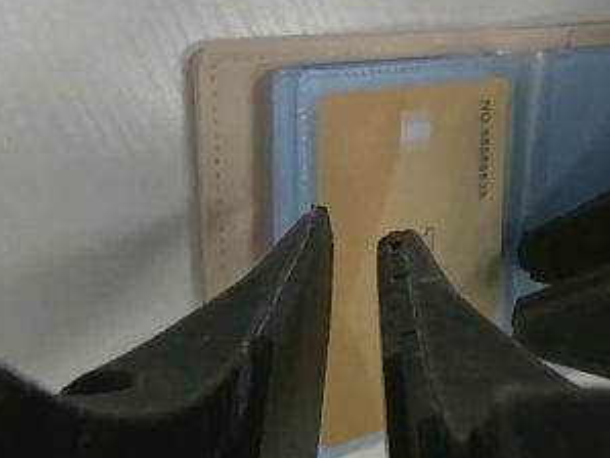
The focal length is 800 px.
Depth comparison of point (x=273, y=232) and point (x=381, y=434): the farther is point (x=381, y=434).
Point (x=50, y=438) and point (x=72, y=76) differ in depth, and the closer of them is point (x=50, y=438).
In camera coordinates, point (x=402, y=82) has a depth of 18.4 cm.
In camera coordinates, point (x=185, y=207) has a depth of 17.3 cm.
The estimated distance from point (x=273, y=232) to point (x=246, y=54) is 4.0 cm.
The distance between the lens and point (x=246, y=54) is 16.9 cm.
